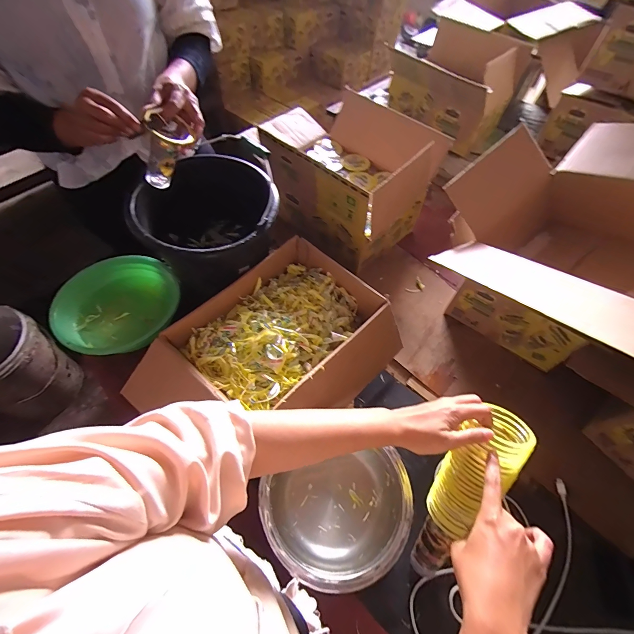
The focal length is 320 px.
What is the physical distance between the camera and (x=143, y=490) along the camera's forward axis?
0.685ft

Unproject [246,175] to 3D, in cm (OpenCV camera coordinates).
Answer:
(-15.5, -31.1, 70.8)

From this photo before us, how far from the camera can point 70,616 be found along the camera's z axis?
0.491 feet

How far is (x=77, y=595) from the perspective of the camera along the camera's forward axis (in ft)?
0.521

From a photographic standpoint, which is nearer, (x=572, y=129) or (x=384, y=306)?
(x=384, y=306)

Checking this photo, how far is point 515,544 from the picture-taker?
11.58 inches

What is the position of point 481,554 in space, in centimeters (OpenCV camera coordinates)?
(14.9, 21.6, 29.3)

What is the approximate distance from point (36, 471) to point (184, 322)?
409 millimetres

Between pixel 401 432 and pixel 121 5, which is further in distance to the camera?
pixel 121 5

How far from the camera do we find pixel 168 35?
0.648 m

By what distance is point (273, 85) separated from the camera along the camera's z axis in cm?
163.0

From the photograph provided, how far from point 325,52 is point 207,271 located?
1.732 metres

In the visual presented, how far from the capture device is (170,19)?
0.636m

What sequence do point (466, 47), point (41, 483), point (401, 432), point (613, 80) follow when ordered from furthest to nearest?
point (466, 47)
point (613, 80)
point (401, 432)
point (41, 483)

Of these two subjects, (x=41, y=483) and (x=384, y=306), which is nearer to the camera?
(x=41, y=483)

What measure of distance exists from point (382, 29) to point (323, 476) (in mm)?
2124

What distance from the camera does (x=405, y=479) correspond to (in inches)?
19.86

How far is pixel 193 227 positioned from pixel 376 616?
2.567 ft

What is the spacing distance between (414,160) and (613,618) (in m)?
0.844

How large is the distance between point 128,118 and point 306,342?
456 millimetres

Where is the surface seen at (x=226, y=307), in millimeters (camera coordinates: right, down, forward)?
(-176, -18, 626)

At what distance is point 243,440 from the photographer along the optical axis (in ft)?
0.962

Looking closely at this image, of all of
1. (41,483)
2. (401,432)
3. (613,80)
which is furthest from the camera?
(613,80)
